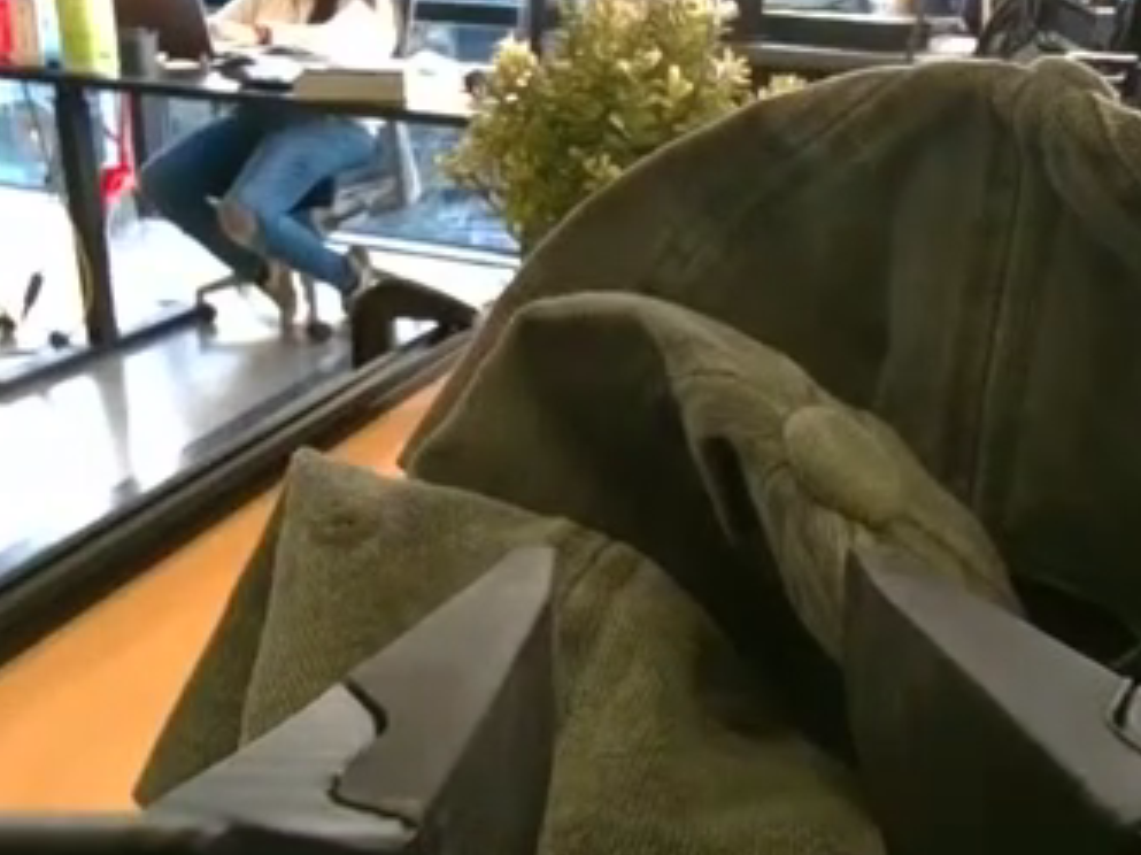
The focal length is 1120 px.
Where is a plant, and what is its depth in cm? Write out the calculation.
Location: (639, 81)
Opposite edges: (462, 182), (723, 7)
Size in pixels = sqrt((723 - 462)^2 + (182 - 7)^2) = 314 px
Real size ≈ 15.9 cm
Depth = focal length * real size / size in pixels = 1120 * 15.9 / 314 = 56.7 cm
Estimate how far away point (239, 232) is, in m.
3.13
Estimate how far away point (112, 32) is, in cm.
236.2
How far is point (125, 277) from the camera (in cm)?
344.7
